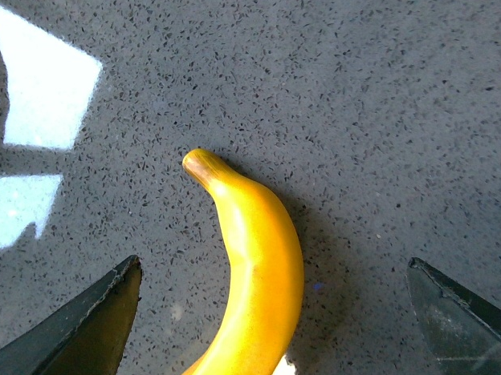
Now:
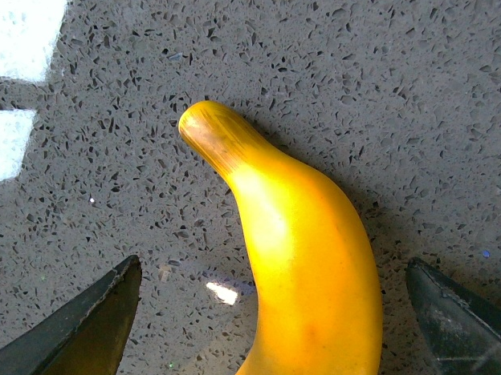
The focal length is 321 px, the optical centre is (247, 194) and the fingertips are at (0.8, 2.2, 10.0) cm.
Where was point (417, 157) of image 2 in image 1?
[325, 176]
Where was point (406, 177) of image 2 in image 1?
[320, 188]
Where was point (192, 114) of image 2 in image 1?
[190, 156]
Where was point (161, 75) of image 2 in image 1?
[173, 136]
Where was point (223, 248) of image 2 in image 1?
[211, 240]
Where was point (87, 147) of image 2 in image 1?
[129, 179]
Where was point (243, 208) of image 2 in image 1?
[222, 215]
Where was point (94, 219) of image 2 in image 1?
[130, 224]
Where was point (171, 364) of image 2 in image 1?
[178, 328]
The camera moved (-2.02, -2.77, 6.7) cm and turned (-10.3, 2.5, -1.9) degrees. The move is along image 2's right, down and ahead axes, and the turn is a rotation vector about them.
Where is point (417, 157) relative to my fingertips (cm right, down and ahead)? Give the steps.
In image 1: (325, 176)
Lens distortion: small
With the camera's turn undone = (325, 176) rotated by (10.3, -2.5, 1.9) degrees = (314, 120)
Shift in x = 314 − 417 = -103 px
Pixels from centre = 314 − 247 = 67 px
Depth = (focal length × move right − pixels from centre × move ahead) / shift = (321 × (-2.02) − 67 × 6.7) / (-103) = (-648.42 − 448.9) / (-103) = -1097.32 / (-103) = 10.7 cm
Right of the camera = (x − centre x) × depth / focal length = (417 − 247) × 10.7 / 321 = 5.7 cm
Down from the camera = (y − centre y) × depth / focal length = (157 − 194) × 10.7 / 321 = -1.2 cm
From the fingertips = (right, down, depth) − fingertips = (5.7, -1.2, 10.7) − (0.8, 2.2, 10.0) = (4.9, -3.4, 0.7) cm
Between the fingers? no
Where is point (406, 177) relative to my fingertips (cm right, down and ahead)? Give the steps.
In image 1: (320, 188)
Lens distortion: small
With the camera's turn undone = (320, 188) rotated by (10.3, -2.5, 1.9) degrees = (308, 132)
Shift in x = 308 − 406 = -98 px
Pixels from centre = 308 − 247 = 61 px
Depth = (focal length × move right − pixels from centre × move ahead) / shift = (321 × (-2.02) − 61 × 6.7) / (-98) = (-648.42 − 408.7) / (-98) = -1057.12 / (-98) = 10.8 cm
Right of the camera = (x − centre x) × depth / focal length = (406 − 247) × 10.8 / 321 = 5.3 cm
Down from the camera = (y − centre y) × depth / focal length = (177 − 194) × 10.8 / 321 = -0.6 cm
From the fingertips = (right, down, depth) − fingertips = (5.3, -0.6, 10.8) − (0.8, 2.2, 10.0) = (4.5, -2.8, 0.8) cm
Between the fingers? no
